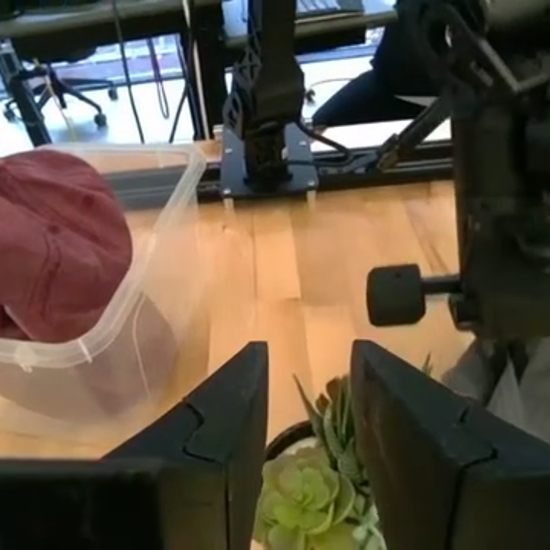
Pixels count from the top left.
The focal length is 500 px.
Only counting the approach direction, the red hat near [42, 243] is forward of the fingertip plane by 0.23 m.
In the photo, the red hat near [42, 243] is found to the left of the gripper.
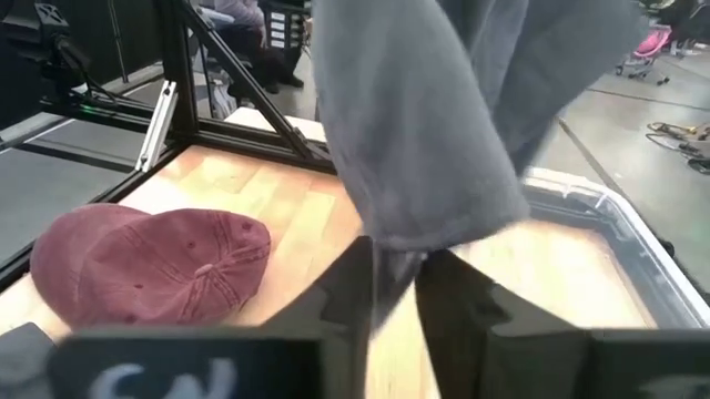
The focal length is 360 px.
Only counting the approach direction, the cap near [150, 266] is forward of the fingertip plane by 0.22 m.
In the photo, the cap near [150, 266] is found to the left of the gripper.
